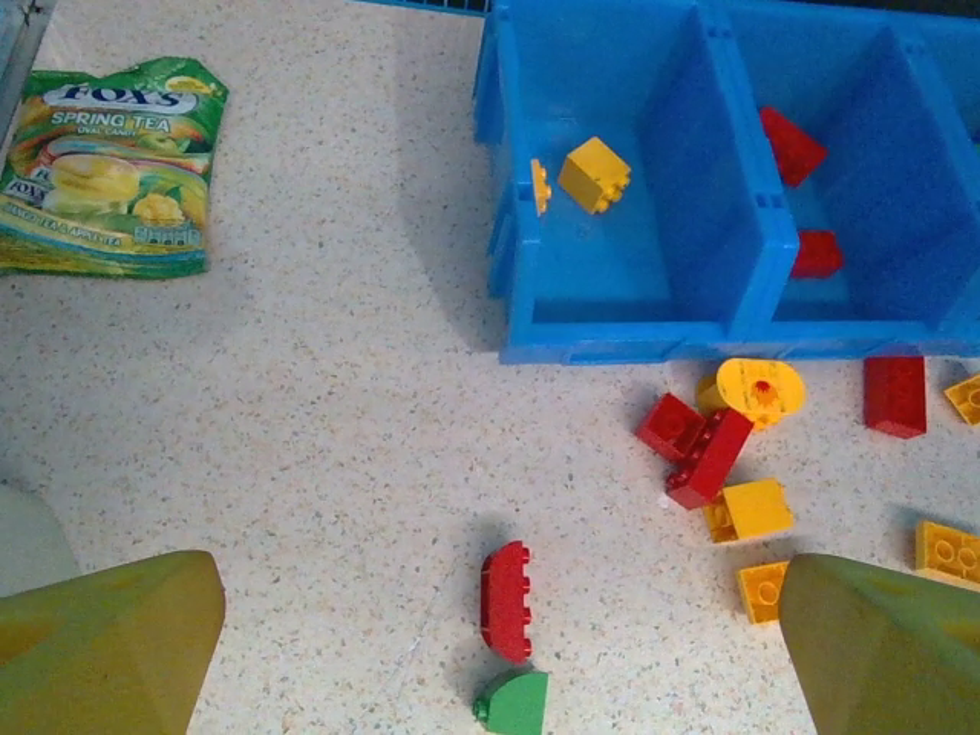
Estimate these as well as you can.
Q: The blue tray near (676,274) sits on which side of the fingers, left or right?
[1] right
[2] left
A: 1
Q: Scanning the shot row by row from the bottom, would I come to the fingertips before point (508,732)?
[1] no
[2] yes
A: 1
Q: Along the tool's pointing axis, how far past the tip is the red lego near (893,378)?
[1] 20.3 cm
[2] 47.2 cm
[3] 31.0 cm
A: 3
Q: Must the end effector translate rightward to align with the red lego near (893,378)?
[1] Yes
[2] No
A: 1
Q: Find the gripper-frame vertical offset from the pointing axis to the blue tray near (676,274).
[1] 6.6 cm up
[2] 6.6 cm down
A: 2
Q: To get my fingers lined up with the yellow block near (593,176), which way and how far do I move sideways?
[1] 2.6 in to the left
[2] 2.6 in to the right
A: 2
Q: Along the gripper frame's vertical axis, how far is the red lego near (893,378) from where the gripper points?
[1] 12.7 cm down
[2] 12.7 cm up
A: 1
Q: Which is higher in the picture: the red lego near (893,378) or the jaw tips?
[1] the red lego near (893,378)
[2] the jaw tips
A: 1
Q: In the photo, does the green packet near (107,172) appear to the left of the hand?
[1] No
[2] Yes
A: 2
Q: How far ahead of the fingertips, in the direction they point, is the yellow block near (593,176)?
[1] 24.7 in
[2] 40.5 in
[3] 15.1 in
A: 3
